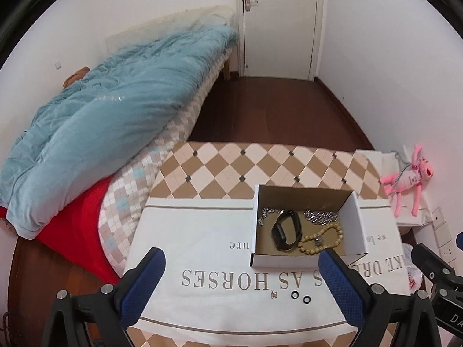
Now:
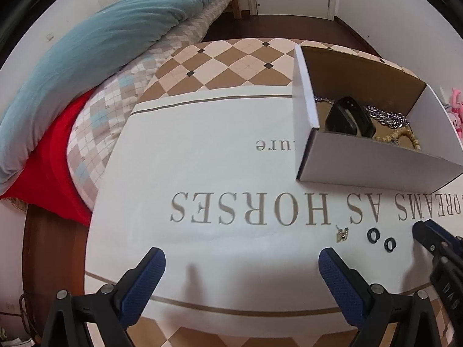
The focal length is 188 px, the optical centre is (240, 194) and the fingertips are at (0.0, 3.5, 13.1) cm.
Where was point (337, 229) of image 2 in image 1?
[271, 292]
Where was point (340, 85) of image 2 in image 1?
[285, 202]
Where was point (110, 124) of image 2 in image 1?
[131, 210]
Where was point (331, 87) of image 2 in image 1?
[279, 203]
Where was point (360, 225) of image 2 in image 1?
[286, 289]
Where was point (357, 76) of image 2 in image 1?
[296, 197]
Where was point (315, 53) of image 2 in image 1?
[266, 188]
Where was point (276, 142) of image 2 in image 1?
[241, 244]
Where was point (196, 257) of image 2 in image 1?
[196, 305]
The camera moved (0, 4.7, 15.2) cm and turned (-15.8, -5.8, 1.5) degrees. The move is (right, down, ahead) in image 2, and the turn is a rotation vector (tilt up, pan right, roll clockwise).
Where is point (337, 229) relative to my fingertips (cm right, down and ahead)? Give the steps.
Match in image 1: (271, 292)
Lens distortion: too large to triangulate
Depth ≈ 14.3 cm
Right of the camera ≈ 8.3 cm
Down from the camera ≈ 3.0 cm
From the fingertips = (right, down, depth) - fingertips = (8.3, 3.0, 14.3) - (0.0, 3.5, 13.1) = (8.3, -0.5, 1.2) cm
Would the fingertips close on that exact spot? no
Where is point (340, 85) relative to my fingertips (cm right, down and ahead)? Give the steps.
Match in image 1: (285, 202)
Lens distortion: too large to triangulate
Depth ≈ 16.7 cm
Right of the camera ≈ 11.6 cm
Down from the camera ≈ -12.6 cm
From the fingertips = (right, down, depth) - fingertips = (11.6, -12.6, 16.7) - (0.0, 3.5, 13.1) = (11.6, -16.1, 3.6) cm
Would the fingertips close on that exact spot? no
